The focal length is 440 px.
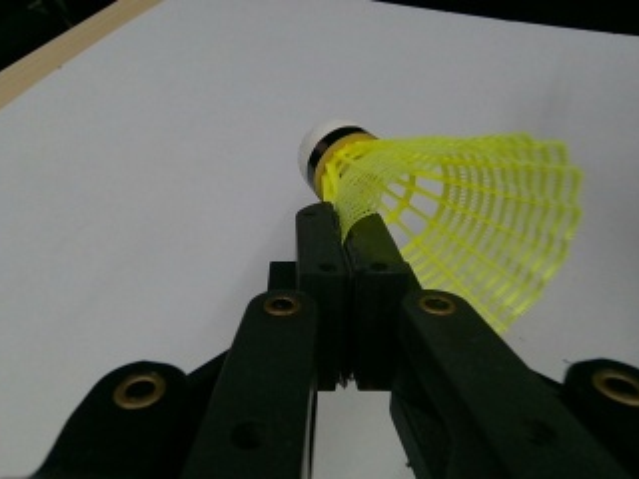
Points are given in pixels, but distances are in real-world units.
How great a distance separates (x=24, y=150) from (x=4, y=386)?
0.538 ft

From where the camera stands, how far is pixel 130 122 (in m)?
0.288

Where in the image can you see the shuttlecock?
(452, 214)

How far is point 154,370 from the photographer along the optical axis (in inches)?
2.43

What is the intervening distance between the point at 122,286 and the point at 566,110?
0.283m

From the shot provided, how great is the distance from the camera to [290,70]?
322mm

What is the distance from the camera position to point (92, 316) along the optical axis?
0.646ft

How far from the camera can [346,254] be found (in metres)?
0.092

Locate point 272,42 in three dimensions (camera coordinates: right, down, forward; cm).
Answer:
(-3.8, -15.9, 34.9)

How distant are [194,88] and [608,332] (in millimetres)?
288

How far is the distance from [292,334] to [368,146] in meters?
0.062

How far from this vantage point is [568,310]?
0.633 ft

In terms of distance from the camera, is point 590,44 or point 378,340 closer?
point 378,340

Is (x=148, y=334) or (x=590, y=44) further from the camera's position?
(x=590, y=44)

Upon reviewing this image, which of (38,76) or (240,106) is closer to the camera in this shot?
(240,106)

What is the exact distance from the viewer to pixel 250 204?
23.8 cm

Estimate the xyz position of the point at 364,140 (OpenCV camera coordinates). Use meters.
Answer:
(0.012, -0.027, 0.118)

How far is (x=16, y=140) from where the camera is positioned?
279 millimetres
